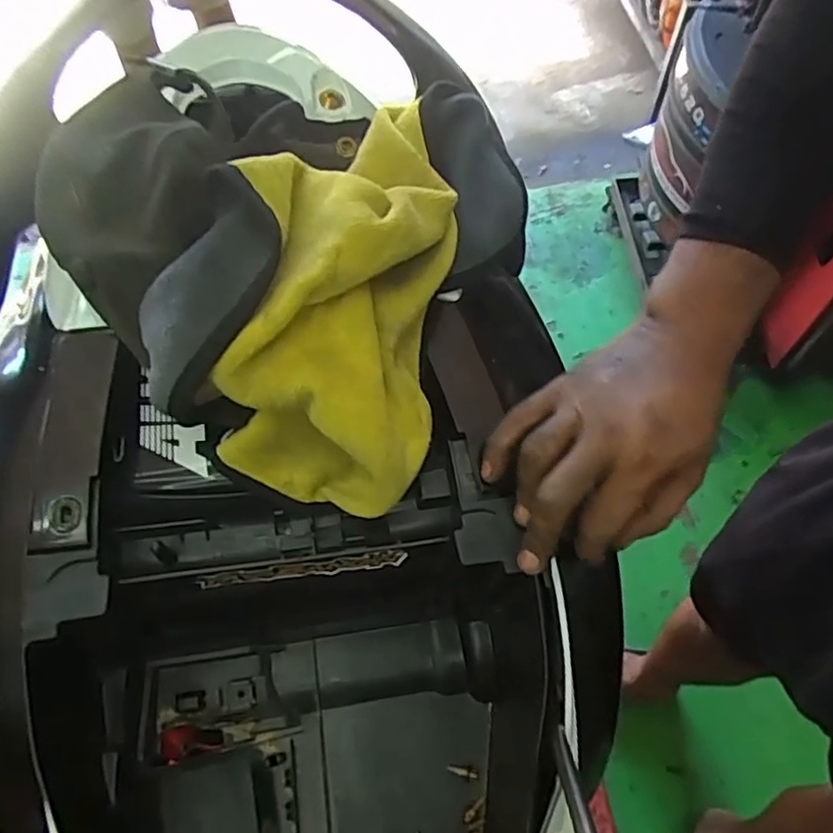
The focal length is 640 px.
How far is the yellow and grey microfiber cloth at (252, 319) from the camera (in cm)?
38.3
